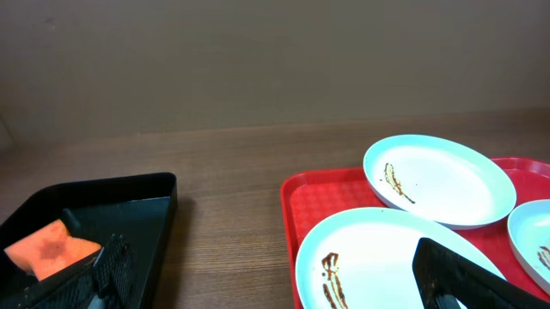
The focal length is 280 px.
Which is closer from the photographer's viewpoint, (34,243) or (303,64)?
(34,243)

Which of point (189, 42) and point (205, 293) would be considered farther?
point (189, 42)

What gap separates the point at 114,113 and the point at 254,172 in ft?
1.143

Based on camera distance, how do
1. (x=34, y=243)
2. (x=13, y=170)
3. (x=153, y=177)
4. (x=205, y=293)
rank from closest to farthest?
(x=205, y=293) < (x=34, y=243) < (x=153, y=177) < (x=13, y=170)

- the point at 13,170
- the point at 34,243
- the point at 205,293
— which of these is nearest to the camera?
the point at 205,293

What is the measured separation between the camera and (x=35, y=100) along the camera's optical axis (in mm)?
557

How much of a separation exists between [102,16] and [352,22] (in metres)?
0.452

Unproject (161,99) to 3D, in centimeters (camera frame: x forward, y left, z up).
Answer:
(57.3, 23.5, 11.6)

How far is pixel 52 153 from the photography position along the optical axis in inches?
21.47

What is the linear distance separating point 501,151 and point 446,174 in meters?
0.168

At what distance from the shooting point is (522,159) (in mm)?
417

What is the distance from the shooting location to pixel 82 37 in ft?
1.655

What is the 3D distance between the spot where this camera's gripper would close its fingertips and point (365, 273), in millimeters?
221

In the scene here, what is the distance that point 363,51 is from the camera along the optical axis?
0.548m

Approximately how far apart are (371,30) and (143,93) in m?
0.466

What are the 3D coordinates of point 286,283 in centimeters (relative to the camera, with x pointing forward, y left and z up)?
(27.5, -1.1, -12.7)

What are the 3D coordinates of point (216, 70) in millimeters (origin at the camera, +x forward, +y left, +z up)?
(550, 118, 167)

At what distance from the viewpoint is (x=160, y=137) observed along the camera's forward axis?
1.908 feet

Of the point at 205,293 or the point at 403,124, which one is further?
the point at 403,124

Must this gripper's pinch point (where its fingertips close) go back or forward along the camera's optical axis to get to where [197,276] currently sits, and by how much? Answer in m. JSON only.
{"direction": "forward", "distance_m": 0.191}

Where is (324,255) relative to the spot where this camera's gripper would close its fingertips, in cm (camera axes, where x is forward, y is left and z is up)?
(19.8, -5.2, -7.2)

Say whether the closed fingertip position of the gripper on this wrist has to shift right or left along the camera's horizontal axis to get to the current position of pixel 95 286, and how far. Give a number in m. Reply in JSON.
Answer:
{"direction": "left", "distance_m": 0.047}

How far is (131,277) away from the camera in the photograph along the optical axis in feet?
0.300

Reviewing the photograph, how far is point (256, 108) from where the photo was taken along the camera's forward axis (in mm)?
596

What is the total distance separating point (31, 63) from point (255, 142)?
45.0 cm

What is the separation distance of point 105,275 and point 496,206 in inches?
16.29

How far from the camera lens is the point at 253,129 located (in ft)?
1.970
